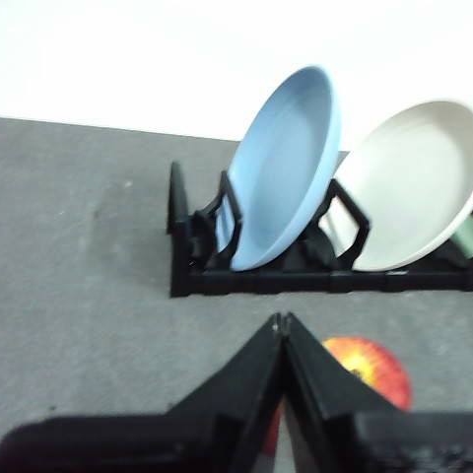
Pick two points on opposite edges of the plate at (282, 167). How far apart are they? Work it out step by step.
Physical span ≈ 18.6 cm
Edge pixels: (237, 270), (325, 72)
Span in the image = √((325 − 237)² + (270 − 72)²) = 217 px
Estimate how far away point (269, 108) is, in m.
0.478
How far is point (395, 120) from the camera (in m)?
0.522
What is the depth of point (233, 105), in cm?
74.3
